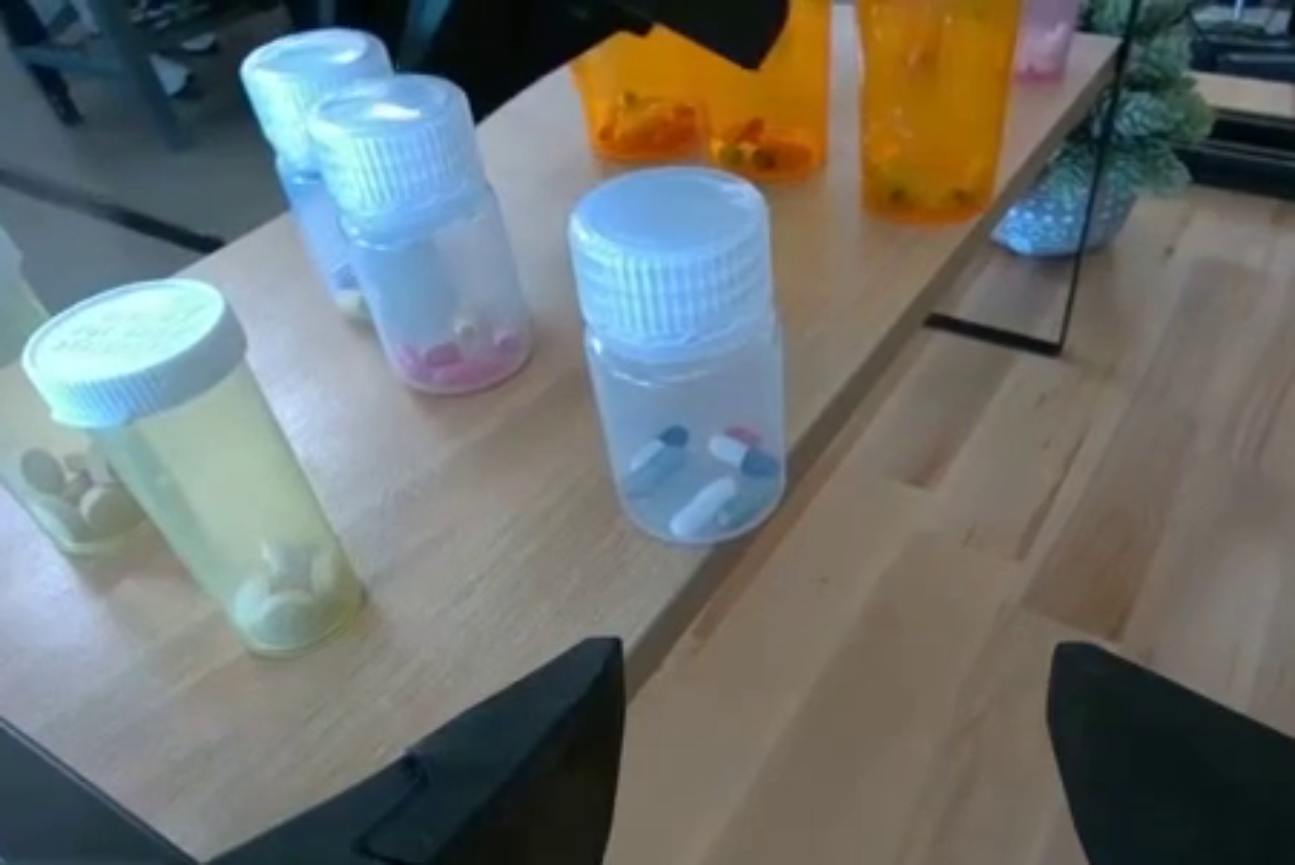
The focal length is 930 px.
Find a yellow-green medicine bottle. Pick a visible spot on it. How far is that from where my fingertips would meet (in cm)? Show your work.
Where the fingertips would meet: pixel (856, 688), depth ≈ 11.0 cm
Yellow-green medicine bottle: pixel (136, 360), depth ≈ 12.4 cm
Forward = object depth − fingertip depth = 12.4 − 11.0 = 1.4 cm
Right of the fingertips ≈ -9.6 cm
Down from the fingertips ≈ -4.1 cm
Distance = √(forward² + right² + down²) = √(1.4² + (-9.6)² + (-4.1)²) = 10.5 cm
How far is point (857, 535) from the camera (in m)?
0.38
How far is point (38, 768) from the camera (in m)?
0.12
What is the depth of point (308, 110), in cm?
19.8
